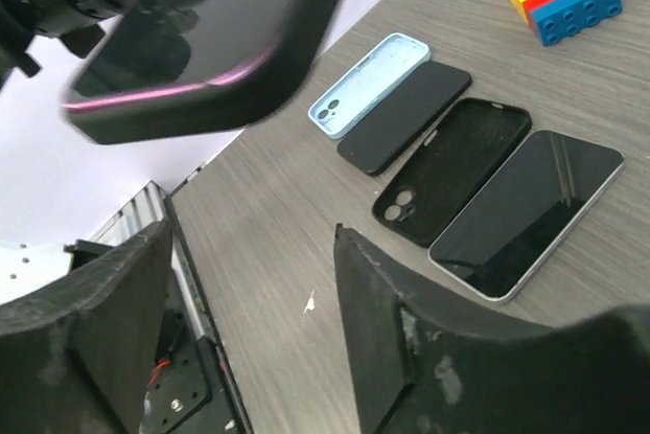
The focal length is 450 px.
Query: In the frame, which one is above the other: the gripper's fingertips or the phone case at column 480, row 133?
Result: The phone case at column 480, row 133.
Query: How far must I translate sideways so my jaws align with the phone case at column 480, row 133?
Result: 20.3 centimeters right.
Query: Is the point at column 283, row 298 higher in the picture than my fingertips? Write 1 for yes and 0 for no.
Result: 0.
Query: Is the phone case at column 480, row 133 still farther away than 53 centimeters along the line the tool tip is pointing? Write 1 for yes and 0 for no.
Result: 0
